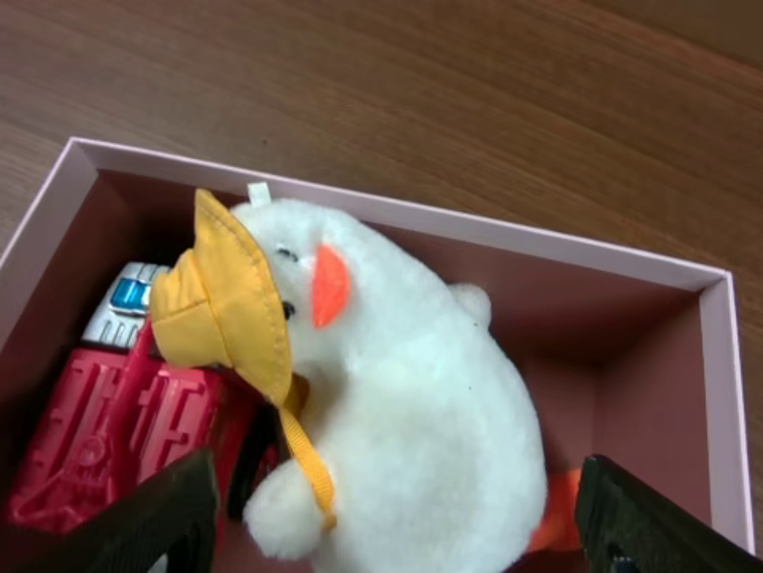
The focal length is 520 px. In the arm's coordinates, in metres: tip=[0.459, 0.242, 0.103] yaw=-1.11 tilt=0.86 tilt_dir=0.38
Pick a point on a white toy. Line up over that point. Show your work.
White toy: at (420, 422)
Where the gripper would land: (394, 484)
Offset right in the image ~ 0.006 m
Offset up in the image ~ 0.014 m
Image right, in the arm's axes = (cos(yaw), sin(yaw)) = (cos(-1.11), sin(-1.11)) = (0.445, -0.896)
Image up, in the arm's axes = (-sin(yaw), cos(yaw)) = (0.896, 0.445)
Move = offset right * image right + offset up * image up = 0.006 * (0.445, -0.896) + 0.014 * (0.896, 0.445) = (0.015, 0.001) m
Goal = tip + move = (0.459, 0.242) + (0.015, 0.001) = (0.474, 0.243) m
Distance to move = sqrt(0.015**2 + 0.001**2) = 0.015 m
Lined up to begin with (within 0.02 m)? 0.015 < 0.02, so yes
